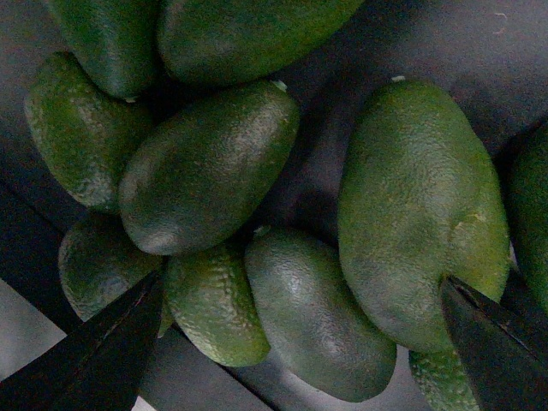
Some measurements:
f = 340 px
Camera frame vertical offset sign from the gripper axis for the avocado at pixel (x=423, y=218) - Up
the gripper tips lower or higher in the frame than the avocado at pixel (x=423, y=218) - Lower
